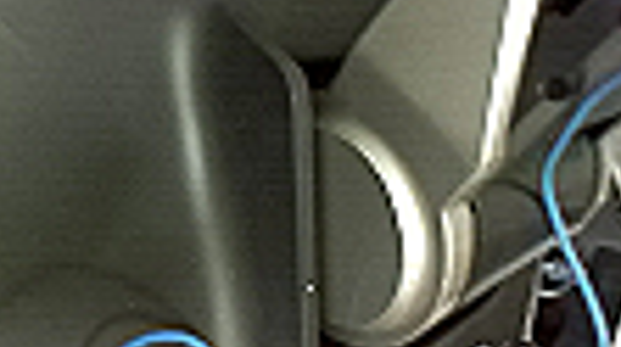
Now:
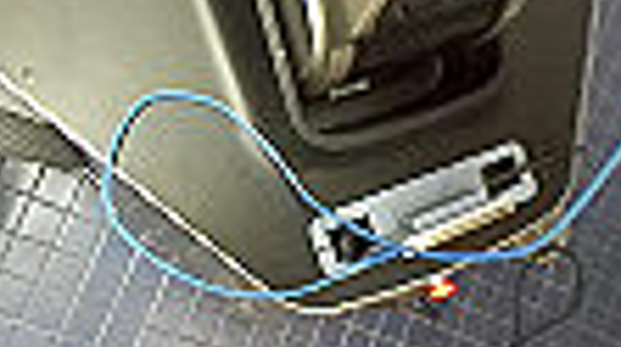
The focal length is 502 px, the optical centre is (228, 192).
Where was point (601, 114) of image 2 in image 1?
hidden
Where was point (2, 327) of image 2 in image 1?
out of view
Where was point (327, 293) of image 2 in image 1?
out of view
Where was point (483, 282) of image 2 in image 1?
out of view
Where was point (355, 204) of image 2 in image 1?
out of view
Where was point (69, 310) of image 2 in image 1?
out of view
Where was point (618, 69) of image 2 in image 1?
hidden
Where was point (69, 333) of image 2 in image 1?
out of view
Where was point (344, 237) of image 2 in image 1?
out of view
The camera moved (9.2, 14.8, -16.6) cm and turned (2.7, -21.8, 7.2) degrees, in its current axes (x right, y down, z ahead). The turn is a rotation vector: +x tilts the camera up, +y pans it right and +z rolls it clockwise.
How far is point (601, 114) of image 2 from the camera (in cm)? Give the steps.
Same point in image 1: hidden, so can't triangulate
Depth ≈ 90.9 cm
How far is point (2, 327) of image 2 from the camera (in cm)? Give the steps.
Same point in image 1: out of view, so can't triangulate
Depth ≈ 65.8 cm
